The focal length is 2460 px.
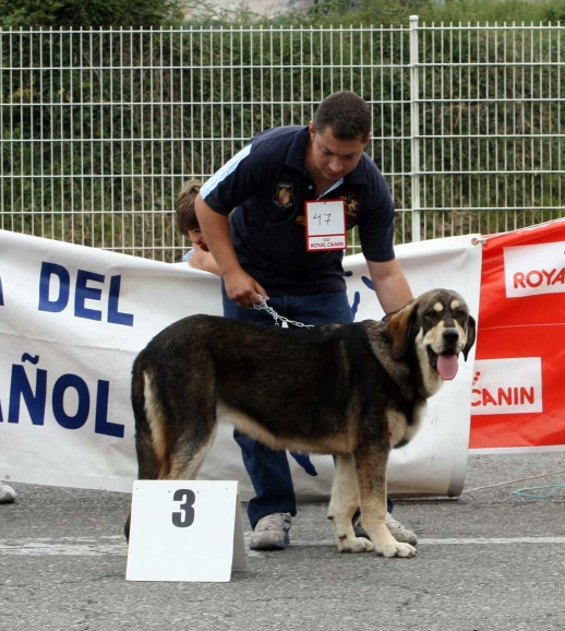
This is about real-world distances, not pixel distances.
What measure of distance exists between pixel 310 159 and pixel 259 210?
16.0 inches

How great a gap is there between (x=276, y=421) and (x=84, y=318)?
2.84 m

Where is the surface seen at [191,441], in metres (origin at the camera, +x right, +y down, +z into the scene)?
(-0.38, 0.52, 10.22)

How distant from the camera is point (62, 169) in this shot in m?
22.6

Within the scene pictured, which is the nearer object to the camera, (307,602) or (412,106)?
(307,602)

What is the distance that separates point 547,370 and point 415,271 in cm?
98

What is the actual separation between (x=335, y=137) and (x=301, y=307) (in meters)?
1.37

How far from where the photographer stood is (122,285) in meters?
13.4

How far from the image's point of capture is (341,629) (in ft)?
27.1

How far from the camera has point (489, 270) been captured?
13860mm

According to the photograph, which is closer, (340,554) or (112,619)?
(112,619)

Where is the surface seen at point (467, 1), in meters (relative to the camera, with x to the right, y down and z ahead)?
(3.15, -5.35, 42.00)

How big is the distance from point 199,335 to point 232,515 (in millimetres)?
1115

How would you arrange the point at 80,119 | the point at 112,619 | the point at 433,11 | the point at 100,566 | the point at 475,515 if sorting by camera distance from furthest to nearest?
the point at 433,11, the point at 80,119, the point at 475,515, the point at 100,566, the point at 112,619

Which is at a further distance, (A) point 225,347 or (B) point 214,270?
(B) point 214,270

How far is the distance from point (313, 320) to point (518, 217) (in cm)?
1159

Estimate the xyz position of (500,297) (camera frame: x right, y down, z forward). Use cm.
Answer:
(122, -10, 1381)

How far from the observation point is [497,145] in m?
23.0

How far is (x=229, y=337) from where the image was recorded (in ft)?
34.9

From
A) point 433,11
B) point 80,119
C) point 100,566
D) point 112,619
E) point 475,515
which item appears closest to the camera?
point 112,619

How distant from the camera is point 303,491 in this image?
13.3 metres

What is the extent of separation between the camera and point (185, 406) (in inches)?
404

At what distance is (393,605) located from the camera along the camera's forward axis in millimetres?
8868
